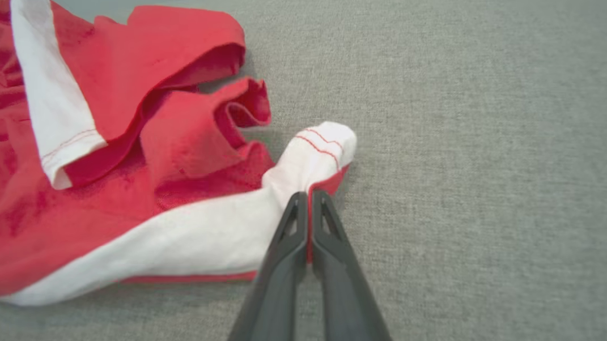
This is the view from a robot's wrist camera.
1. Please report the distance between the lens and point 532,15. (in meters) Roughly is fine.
Around 0.19 meters
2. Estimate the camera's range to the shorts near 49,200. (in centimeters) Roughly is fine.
Around 14 centimeters
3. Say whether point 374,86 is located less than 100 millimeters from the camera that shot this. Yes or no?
No
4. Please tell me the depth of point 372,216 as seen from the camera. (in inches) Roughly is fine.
Around 5 inches
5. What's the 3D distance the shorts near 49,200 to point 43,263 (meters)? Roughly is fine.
Around 0.05 meters
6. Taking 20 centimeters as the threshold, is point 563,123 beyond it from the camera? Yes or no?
No
